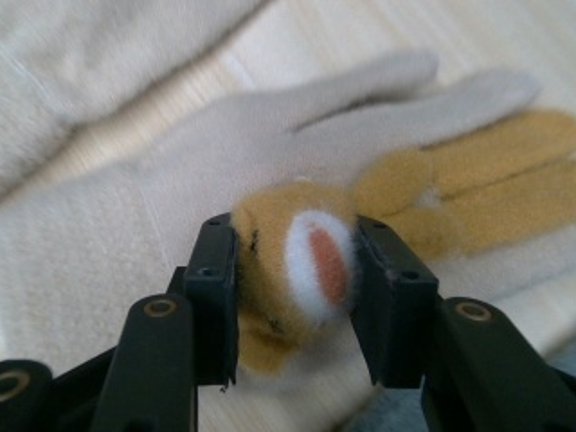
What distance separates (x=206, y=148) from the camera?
108mm

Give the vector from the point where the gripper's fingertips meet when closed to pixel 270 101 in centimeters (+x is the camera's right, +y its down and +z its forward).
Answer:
(-0.4, -4.0, 0.3)

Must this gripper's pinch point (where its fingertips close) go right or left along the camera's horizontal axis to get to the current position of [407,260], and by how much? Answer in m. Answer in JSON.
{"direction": "right", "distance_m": 0.024}

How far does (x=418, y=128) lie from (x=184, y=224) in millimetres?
67

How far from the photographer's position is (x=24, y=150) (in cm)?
12.9

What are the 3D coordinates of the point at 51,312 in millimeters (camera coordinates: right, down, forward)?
(-78, 32, 122)

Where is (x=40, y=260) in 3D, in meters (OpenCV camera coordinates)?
(-0.083, 0.015, 0.124)

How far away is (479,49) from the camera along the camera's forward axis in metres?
0.16

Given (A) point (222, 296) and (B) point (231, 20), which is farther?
(B) point (231, 20)

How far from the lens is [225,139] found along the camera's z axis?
10.8 centimetres

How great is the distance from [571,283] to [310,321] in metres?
0.11

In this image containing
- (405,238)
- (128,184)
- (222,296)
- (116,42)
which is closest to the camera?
(222,296)

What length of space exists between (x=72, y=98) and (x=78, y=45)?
0.02m

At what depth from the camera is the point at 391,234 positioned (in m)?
0.09

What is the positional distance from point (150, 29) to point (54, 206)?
75mm

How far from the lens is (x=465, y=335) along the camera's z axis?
0.06m

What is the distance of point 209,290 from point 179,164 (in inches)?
2.02

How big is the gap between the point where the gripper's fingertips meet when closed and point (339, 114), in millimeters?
39

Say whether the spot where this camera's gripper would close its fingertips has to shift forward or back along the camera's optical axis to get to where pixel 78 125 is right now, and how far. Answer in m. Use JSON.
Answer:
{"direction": "forward", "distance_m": 0.022}

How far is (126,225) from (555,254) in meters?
0.12

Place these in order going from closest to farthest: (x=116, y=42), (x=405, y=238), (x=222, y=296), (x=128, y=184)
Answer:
(x=222, y=296)
(x=405, y=238)
(x=128, y=184)
(x=116, y=42)

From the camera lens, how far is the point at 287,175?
0.10 meters

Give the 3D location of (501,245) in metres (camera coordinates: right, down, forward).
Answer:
(0.054, 0.008, 0.105)

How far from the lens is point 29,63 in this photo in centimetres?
13.5

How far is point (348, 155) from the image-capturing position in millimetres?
104

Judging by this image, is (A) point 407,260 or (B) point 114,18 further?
(B) point 114,18

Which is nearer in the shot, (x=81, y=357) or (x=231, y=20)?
(x=81, y=357)
